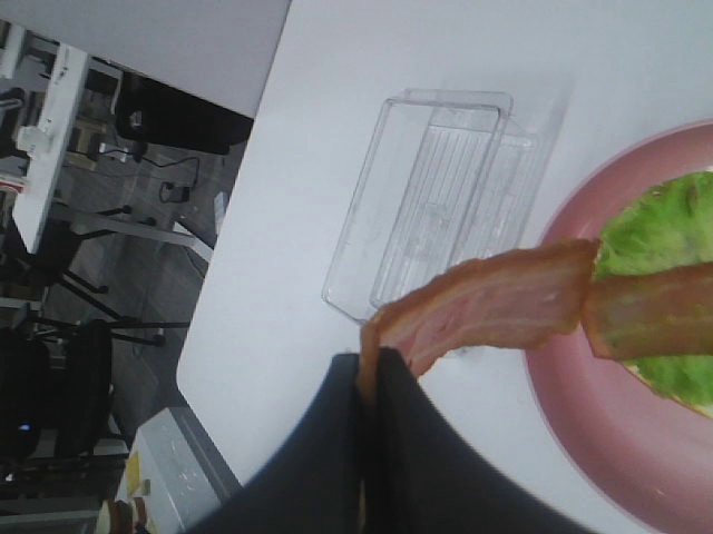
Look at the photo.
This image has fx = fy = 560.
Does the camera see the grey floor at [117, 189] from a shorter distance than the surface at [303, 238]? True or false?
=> false
